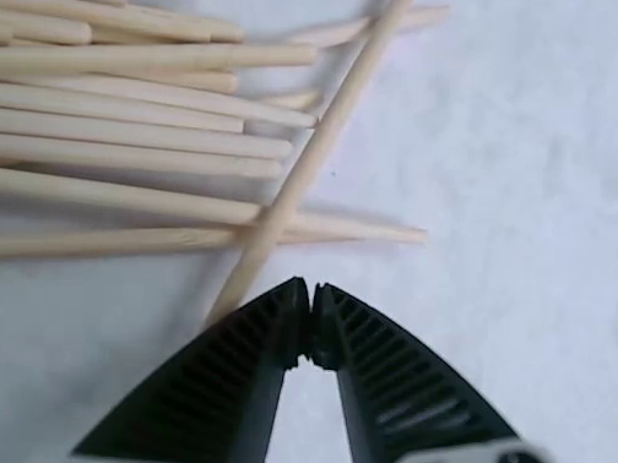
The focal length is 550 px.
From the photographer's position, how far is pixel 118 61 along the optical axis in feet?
0.46

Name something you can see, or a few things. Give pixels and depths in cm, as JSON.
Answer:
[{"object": "chopsticks", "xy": [104, 116], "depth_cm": 14.5}]

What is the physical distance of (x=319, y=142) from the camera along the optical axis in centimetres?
15.6

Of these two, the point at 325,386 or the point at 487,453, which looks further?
the point at 325,386

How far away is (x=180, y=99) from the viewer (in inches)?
5.83

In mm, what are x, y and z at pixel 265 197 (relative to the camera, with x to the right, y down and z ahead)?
(-12, -10, 157)

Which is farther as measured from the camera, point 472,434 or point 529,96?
point 529,96

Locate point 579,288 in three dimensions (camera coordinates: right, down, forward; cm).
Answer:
(8.6, 1.8, 17.1)

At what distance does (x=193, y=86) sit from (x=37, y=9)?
0.04 m

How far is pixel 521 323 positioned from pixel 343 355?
0.08m

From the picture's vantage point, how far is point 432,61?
17.1 cm

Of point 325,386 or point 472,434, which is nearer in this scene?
point 472,434

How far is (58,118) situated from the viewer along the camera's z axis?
14.1 cm

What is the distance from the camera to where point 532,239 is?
0.17 m

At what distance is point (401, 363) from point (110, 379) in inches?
3.15

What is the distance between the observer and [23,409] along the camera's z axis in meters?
0.14

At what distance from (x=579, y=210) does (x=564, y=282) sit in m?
0.03

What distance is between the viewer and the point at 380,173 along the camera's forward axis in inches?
6.46
